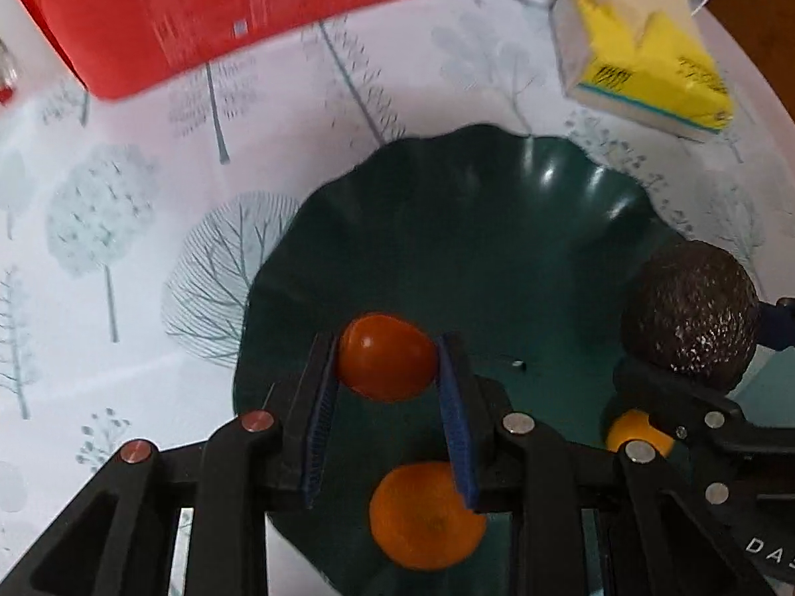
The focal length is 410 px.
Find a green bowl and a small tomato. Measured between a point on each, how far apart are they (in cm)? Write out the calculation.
Green bowl: at (516, 205), depth ≈ 19.7 cm
Small tomato: at (387, 358), depth ≈ 10.3 cm
Gap across the image ≈ 8.2 cm
Depth gap = 19.7 − 10.3 = 9.4 cm
Straight-line distance = √(gap across the image² + depth gap²) = √(8.2² + 9.4²) = 12.5 cm
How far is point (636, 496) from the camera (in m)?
0.049
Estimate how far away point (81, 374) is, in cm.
16.1
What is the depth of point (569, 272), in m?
0.188
